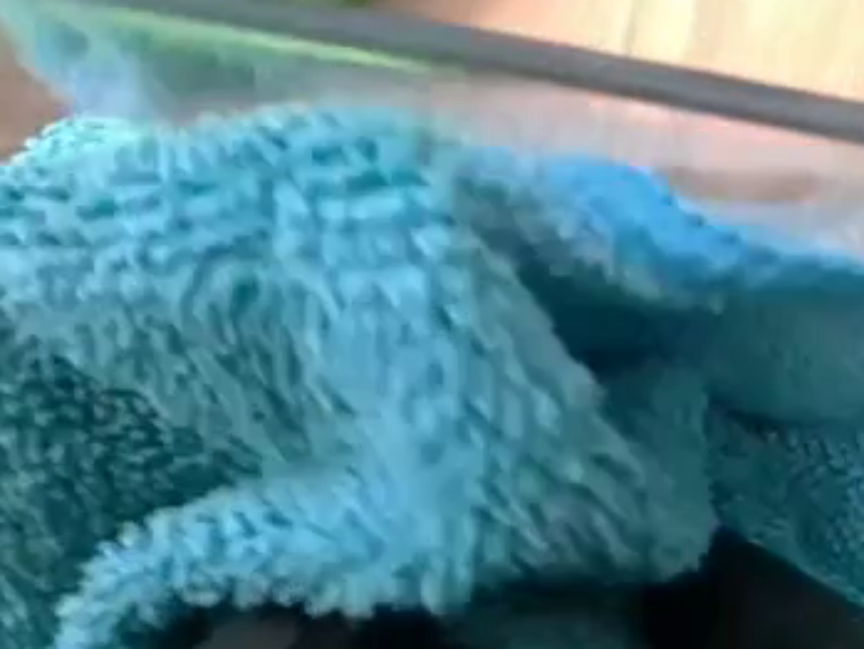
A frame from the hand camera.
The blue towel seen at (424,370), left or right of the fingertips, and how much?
15 mm left, approximately.
